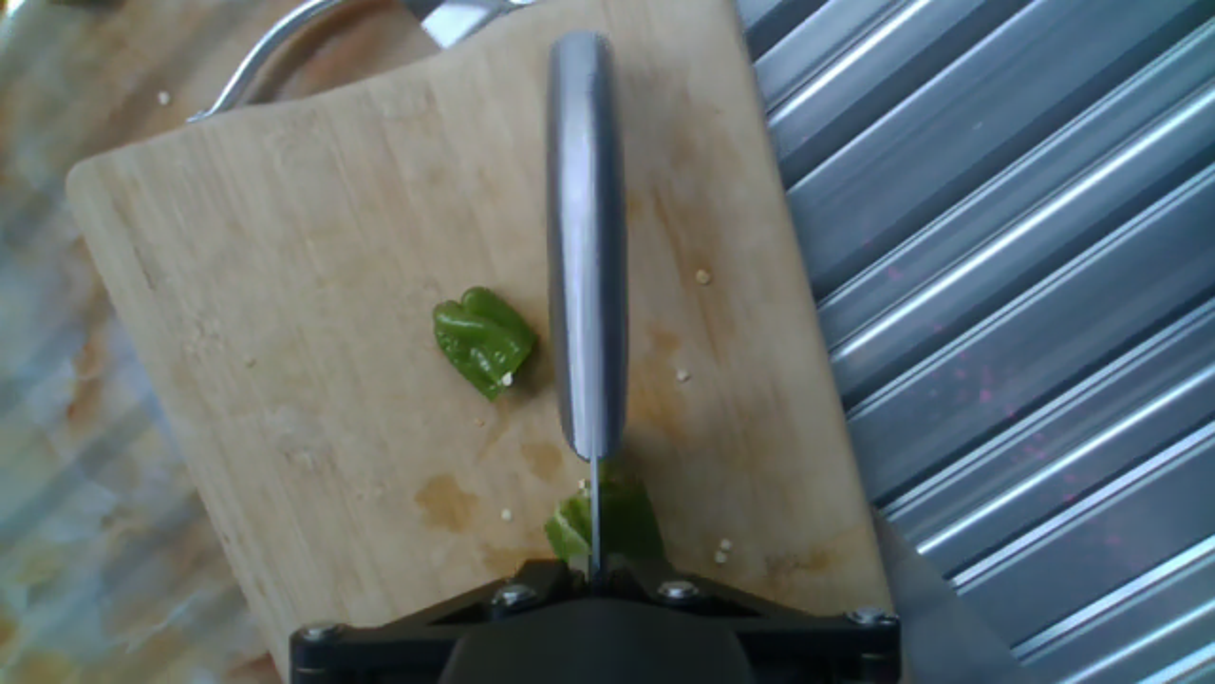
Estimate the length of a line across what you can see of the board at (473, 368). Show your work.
Physical size ≈ 23.3 cm
Opposite edges: (182, 446), (805, 280)
Apparent size = sqrt((805 - 182)^2 + (446 - 280)^2) = 645 px
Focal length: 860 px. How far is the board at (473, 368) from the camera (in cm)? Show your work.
Distance = focal length * physical size / apparent size = 860 * 23.3 / 645 = 31.1 cm
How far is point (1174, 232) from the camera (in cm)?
28.1
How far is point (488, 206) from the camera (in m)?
0.282
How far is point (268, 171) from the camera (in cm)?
28.7
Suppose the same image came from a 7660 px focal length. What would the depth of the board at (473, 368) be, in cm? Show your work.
Distance = focal length * physical size / apparent size = 7660 * 23.3 / 645 = 276.7 cm
